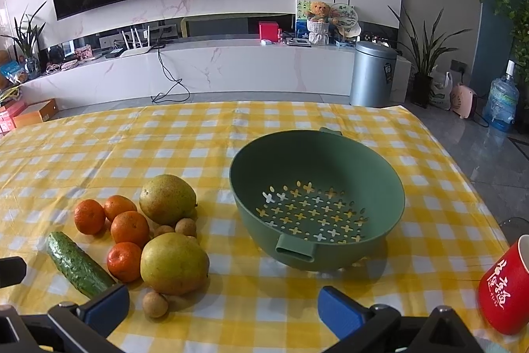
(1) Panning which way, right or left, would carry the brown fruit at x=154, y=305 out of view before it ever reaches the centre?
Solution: right
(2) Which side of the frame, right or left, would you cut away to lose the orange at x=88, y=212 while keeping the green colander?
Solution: left
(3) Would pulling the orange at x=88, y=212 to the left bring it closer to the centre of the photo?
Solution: no
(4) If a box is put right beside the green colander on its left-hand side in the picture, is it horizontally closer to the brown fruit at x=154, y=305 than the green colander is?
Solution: yes
